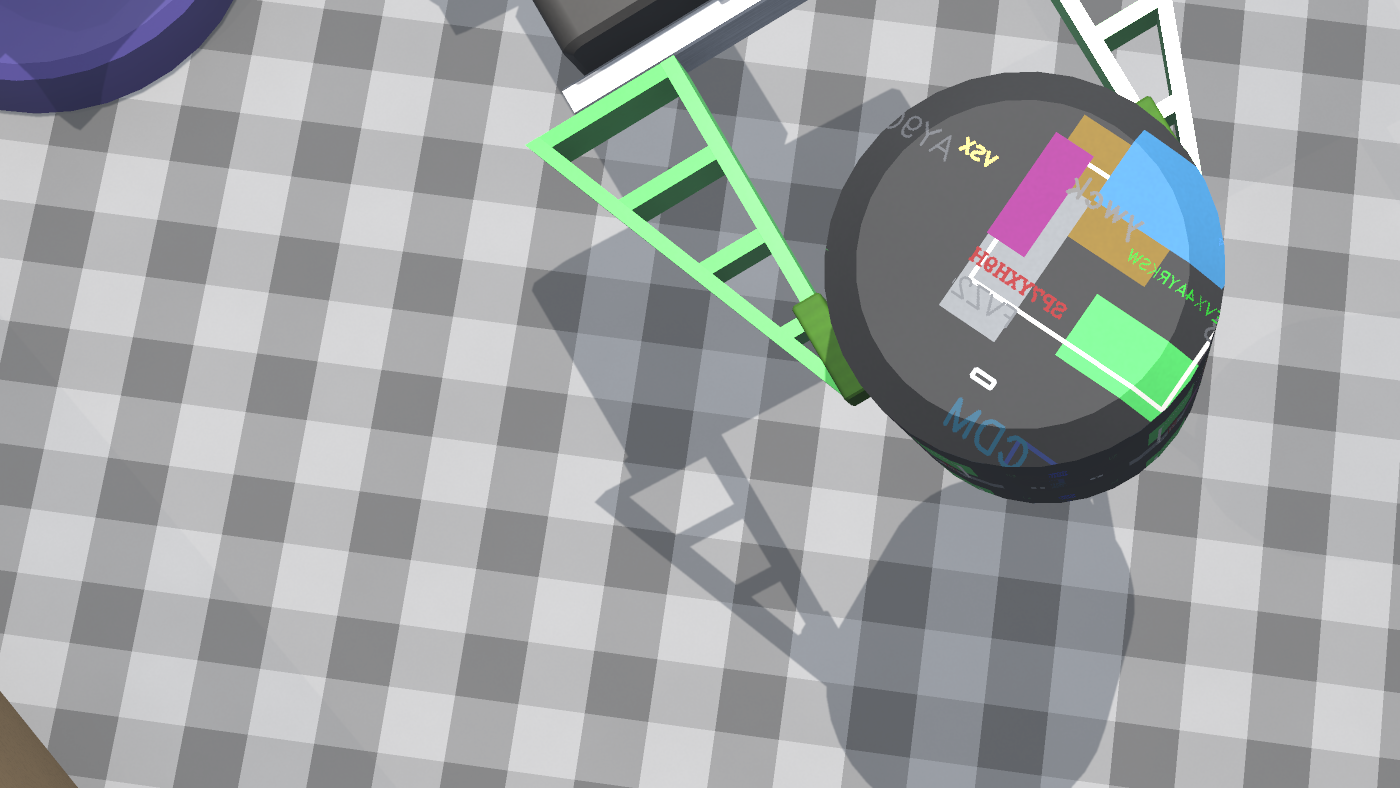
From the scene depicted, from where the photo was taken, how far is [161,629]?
86.3 cm

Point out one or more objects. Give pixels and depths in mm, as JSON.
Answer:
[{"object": "jar", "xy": [1028, 283], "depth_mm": 465}]

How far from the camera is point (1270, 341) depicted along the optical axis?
2.912ft

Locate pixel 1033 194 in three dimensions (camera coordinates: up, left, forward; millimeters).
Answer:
(33, -56, 466)

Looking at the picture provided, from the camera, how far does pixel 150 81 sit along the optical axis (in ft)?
2.987

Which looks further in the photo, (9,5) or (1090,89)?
(9,5)

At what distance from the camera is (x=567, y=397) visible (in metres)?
0.884

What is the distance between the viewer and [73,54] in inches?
34.69

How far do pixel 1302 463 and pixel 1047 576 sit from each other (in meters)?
0.089

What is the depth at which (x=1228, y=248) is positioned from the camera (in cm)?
89.7

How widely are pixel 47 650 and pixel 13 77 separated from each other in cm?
18.1

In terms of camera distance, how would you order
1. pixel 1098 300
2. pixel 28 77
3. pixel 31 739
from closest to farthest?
pixel 1098 300, pixel 31 739, pixel 28 77

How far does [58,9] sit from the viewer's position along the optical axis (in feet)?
2.906

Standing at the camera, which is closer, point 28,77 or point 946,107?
point 946,107

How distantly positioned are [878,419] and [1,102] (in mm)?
301

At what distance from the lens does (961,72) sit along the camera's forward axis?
3.002 ft

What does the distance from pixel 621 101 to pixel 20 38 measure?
395mm

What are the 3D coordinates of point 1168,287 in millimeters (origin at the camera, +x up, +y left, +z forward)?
(18, -78, 461)
